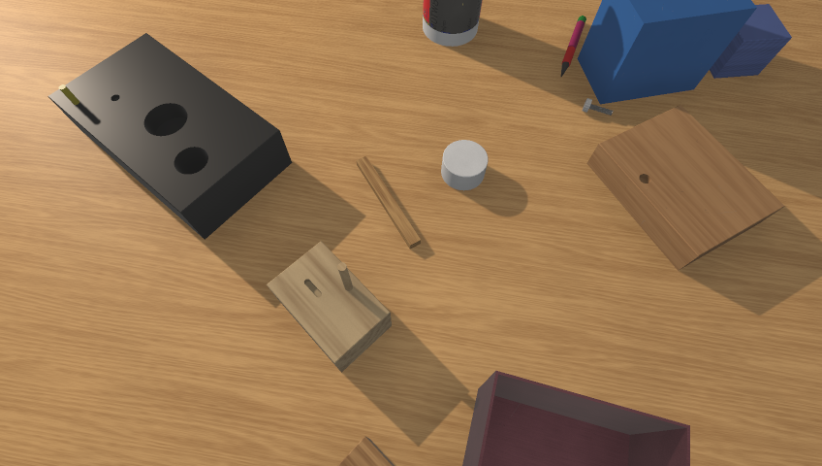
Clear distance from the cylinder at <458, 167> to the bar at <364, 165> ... 5cm
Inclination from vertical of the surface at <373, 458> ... 90 deg
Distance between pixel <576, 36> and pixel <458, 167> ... 21cm
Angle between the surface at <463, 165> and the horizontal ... 0 deg
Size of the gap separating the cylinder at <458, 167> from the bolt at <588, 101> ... 11cm
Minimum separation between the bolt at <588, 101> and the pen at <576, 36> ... 3cm
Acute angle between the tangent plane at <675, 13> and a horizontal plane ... 0 deg
